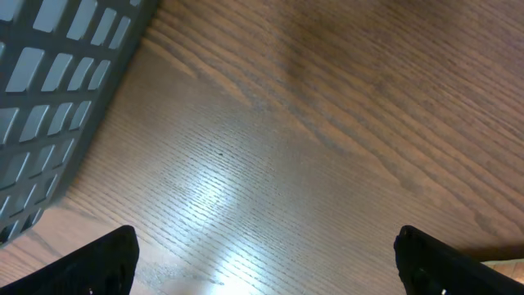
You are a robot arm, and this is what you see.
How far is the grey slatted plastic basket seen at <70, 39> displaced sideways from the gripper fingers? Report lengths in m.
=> 0.112 m left
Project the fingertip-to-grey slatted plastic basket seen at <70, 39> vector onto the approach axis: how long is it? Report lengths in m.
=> 0.095 m
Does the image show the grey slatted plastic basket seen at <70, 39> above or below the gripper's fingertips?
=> above
